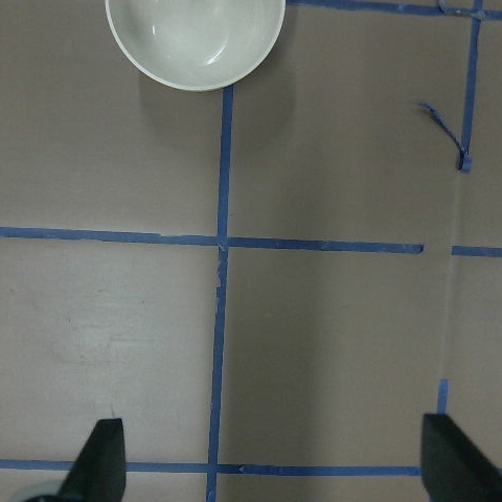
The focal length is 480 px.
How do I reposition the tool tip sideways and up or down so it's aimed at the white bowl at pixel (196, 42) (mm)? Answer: Left: 49 millimeters, up: 223 millimeters
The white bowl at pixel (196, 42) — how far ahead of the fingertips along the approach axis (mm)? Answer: 331 millimeters
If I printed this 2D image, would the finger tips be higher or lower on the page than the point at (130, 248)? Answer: Lower
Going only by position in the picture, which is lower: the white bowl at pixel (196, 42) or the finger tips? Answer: The finger tips
